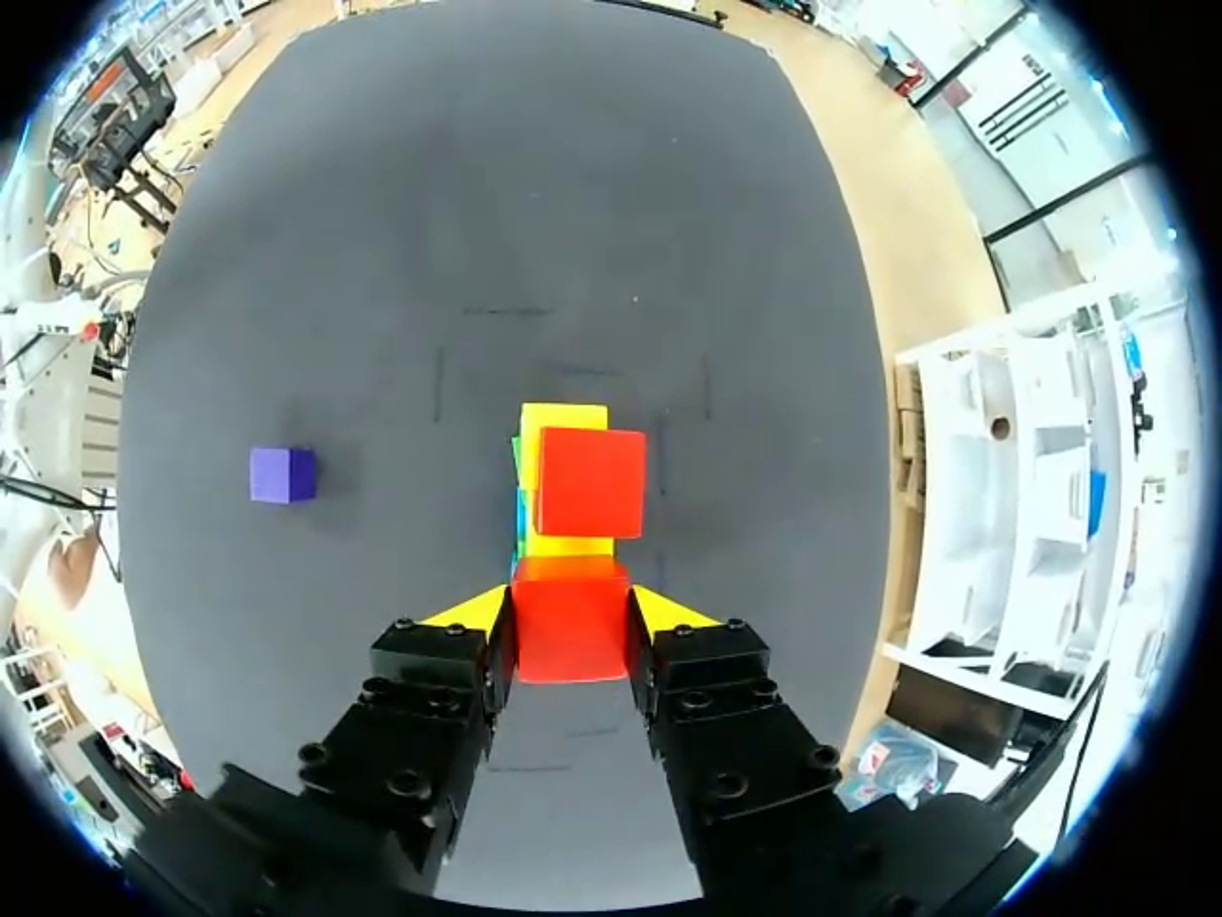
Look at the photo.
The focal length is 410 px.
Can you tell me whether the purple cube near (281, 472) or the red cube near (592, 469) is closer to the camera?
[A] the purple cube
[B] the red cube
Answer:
B
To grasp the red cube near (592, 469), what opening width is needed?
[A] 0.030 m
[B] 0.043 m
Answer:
A
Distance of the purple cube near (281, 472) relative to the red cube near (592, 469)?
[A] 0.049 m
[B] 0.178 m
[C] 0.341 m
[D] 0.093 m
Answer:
B
